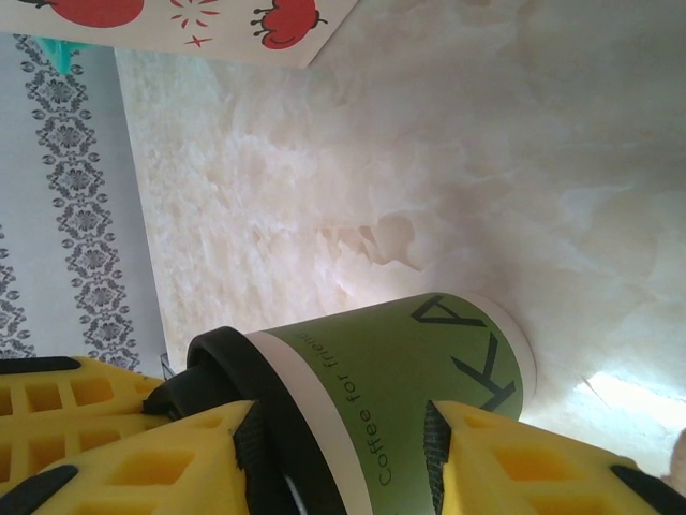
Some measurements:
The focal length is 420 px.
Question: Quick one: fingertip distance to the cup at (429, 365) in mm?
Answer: 44 mm

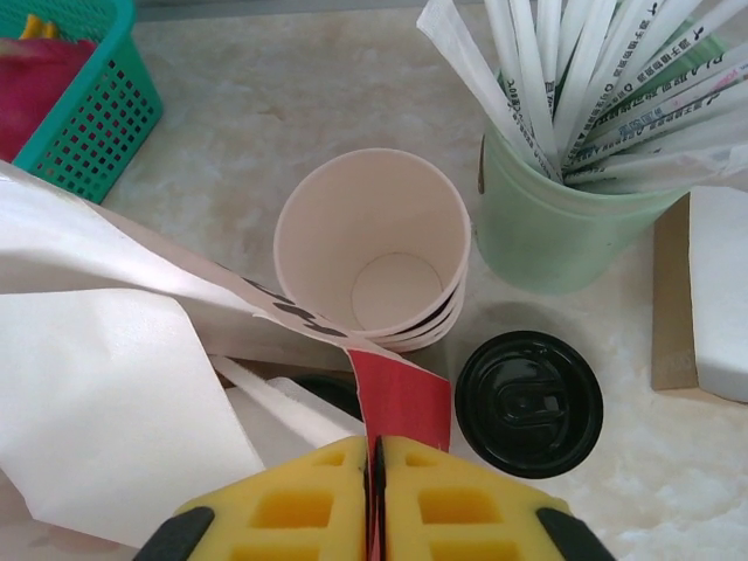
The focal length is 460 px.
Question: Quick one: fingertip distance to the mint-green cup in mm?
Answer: 179 mm

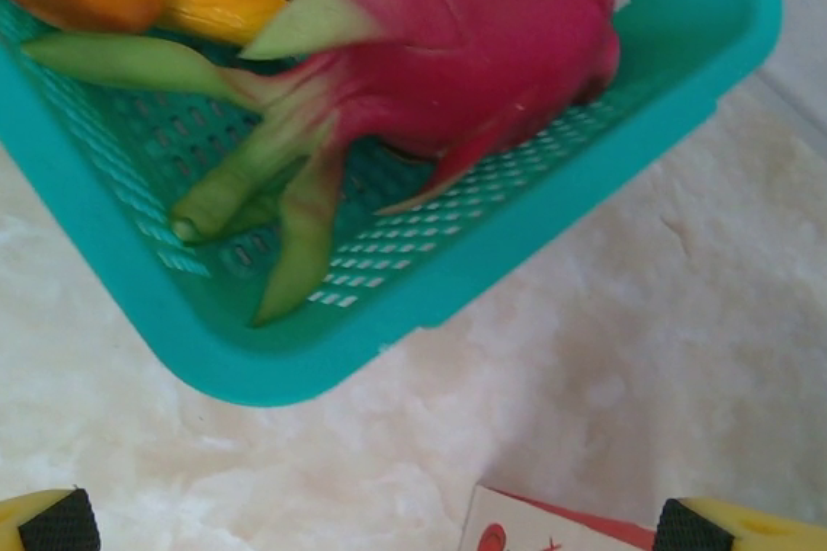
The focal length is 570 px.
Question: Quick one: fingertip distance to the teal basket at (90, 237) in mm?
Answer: 95 mm

